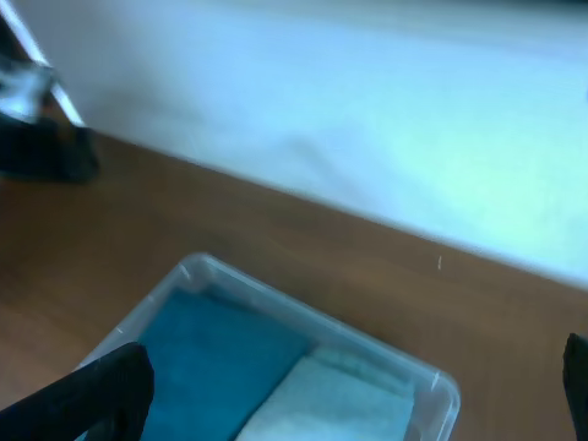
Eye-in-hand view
Operator: How far would the fingers have to move in a straight line to touch the darker blue cloth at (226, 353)?
Robot: 417 millimetres
